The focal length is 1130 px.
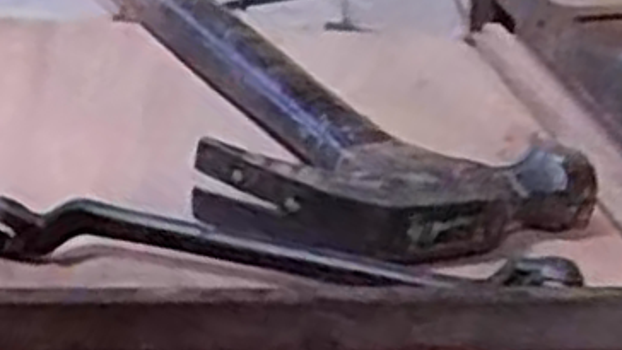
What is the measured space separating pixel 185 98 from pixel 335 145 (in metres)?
0.124

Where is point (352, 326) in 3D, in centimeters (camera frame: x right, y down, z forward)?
(1.2, 4.4, 33.1)

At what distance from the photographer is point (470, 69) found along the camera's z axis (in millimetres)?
591

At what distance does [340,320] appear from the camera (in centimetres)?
33.0

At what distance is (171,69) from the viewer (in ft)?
1.775

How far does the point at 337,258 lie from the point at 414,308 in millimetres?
40

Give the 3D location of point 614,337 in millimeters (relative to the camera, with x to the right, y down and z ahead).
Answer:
(91, 49, 345)

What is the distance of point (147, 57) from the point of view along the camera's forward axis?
556 millimetres

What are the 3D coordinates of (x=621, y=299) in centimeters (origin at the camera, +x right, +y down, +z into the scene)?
(9.0, 3.6, 33.6)

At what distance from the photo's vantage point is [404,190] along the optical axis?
0.381m

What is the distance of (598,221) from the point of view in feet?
1.405

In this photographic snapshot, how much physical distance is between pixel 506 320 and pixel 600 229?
10.4cm

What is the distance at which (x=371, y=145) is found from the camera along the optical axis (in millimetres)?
415

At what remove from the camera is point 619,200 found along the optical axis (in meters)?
0.444

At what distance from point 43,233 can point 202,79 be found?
0.571ft

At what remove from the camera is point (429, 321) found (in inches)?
13.03
